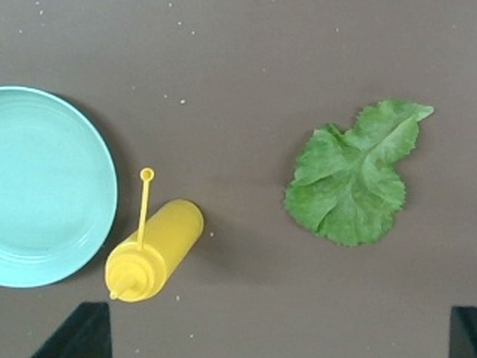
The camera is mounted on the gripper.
Question: the leaf, width
Options: 4.0 cm | 6.4 cm | 16.5 cm | 10.3 cm
Answer: 10.3 cm

Question: Range to the leaf?
Options: 30.6 cm | 106.8 cm | 57.1 cm
Answer: 57.1 cm

